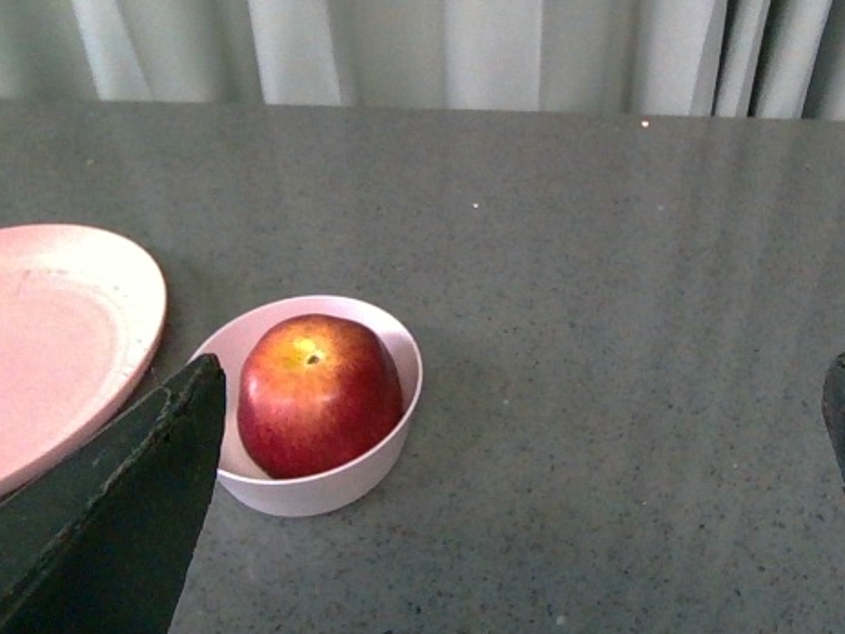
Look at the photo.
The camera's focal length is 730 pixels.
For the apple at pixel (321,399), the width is 3.1 in.
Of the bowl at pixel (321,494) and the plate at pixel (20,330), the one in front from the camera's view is the bowl.
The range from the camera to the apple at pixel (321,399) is 13.2 in.
